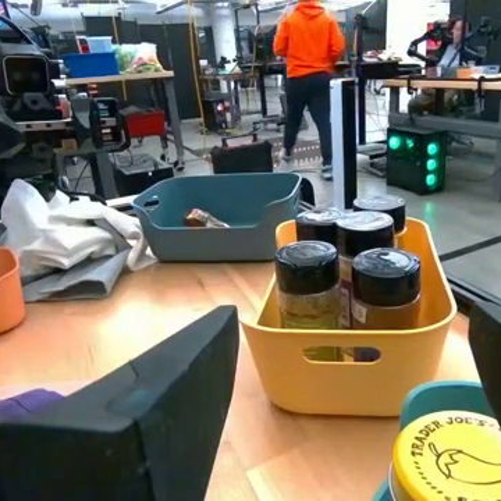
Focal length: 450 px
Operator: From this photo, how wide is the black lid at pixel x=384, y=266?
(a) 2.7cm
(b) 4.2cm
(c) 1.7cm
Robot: b
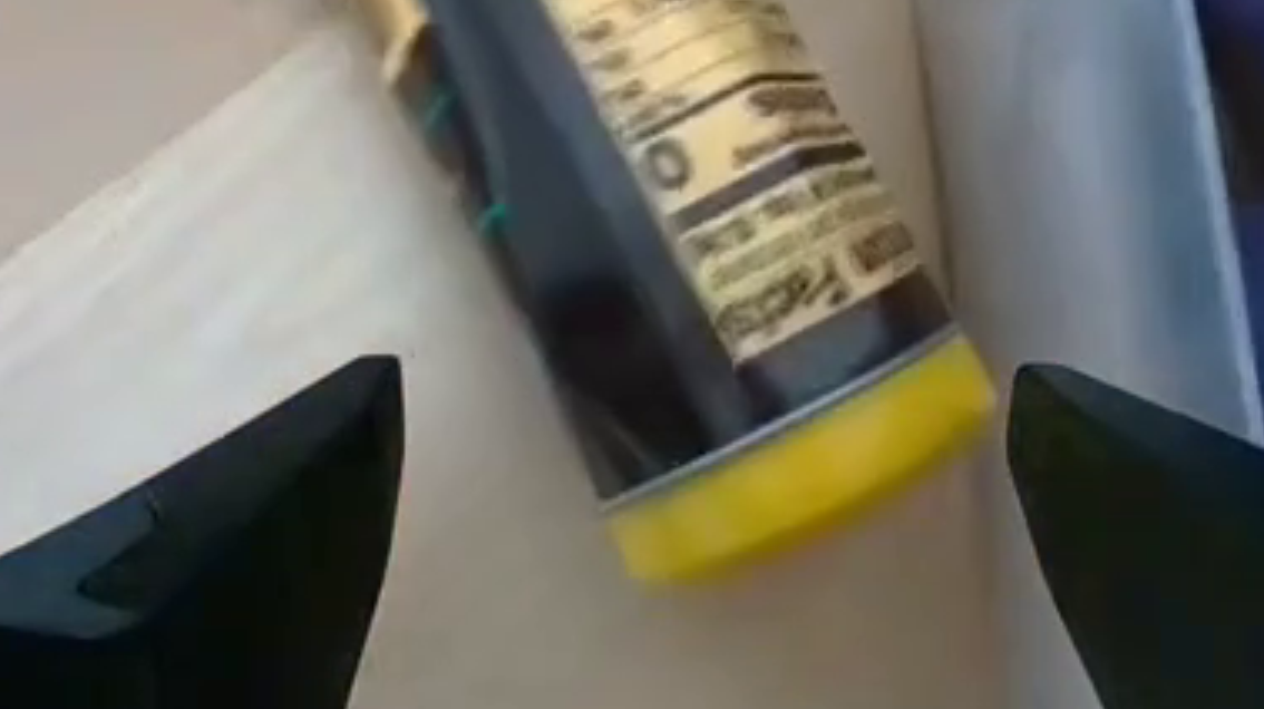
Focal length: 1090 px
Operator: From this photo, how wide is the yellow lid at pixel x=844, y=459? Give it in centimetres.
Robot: 1.1cm
